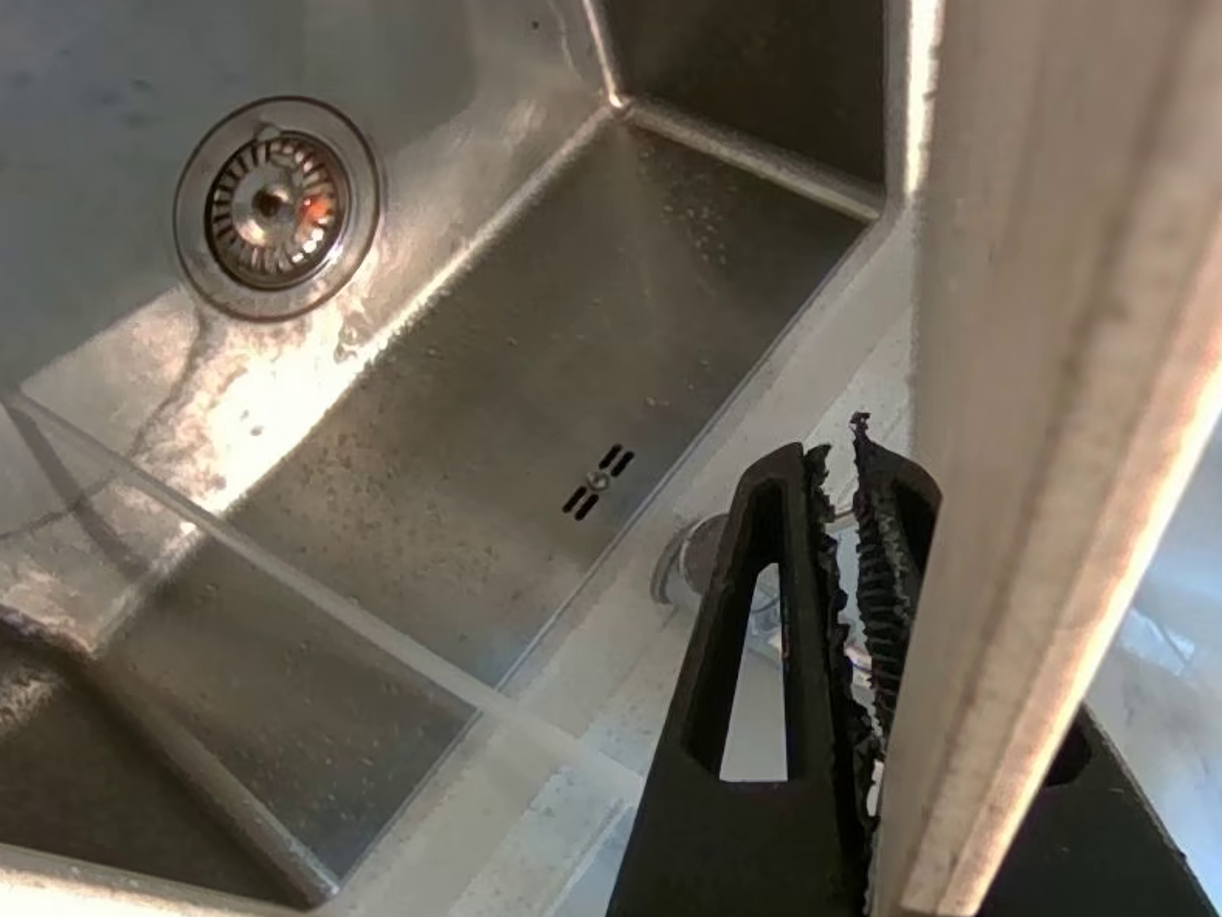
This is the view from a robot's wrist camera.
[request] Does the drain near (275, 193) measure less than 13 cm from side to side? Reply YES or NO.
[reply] YES
